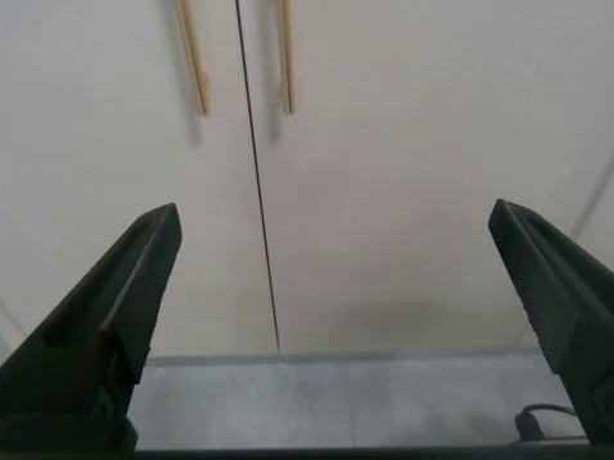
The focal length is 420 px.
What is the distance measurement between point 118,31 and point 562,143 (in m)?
0.44

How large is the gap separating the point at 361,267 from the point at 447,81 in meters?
0.26

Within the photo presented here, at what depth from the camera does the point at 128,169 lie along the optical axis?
0.42 meters

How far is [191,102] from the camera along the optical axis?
1.236ft

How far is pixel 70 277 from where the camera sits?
1.767ft

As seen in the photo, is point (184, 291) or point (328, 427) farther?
point (328, 427)

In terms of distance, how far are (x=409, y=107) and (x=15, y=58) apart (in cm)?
34.6

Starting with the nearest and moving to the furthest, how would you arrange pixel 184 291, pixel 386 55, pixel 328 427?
pixel 386 55, pixel 184 291, pixel 328 427

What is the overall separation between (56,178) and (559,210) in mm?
572

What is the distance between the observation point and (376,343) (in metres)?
0.69

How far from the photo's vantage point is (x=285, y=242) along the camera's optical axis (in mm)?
511

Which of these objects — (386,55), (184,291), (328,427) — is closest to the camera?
(386,55)

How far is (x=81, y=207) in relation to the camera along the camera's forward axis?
454mm

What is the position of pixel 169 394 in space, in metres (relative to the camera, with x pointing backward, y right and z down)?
(-0.795, -0.268, 0.319)

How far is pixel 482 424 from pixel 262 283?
0.49 metres

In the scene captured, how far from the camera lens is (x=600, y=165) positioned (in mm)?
454

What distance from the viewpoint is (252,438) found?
0.73 m

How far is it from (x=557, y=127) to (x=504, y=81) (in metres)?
0.09

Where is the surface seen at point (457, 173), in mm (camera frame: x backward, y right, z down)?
(-449, 163, -62)

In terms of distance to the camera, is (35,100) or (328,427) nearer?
(35,100)

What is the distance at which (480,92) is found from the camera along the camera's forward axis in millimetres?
386

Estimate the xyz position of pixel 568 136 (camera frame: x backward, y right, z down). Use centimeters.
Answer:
(-42.4, 27.0, -9.7)

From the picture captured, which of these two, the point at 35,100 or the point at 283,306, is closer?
the point at 35,100
